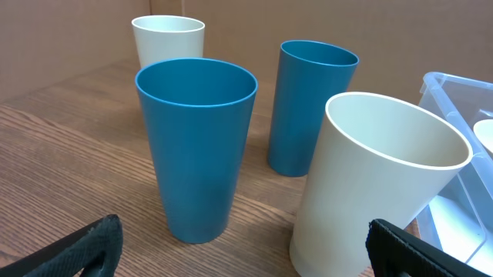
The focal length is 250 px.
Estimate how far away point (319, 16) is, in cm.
50.9
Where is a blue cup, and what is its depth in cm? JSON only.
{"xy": [197, 91], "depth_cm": 23.6}
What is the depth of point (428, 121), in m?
0.182
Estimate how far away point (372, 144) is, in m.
0.215
